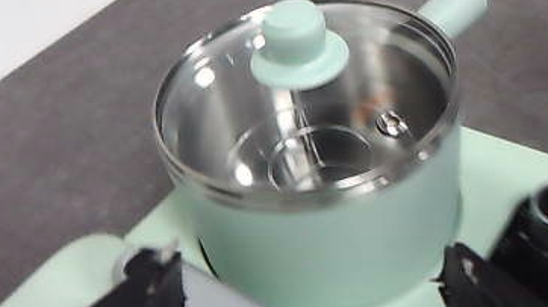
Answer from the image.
1. fingertips—the lid at x=282, y=129 distance? (Unit: centimeters)
~27.2 cm
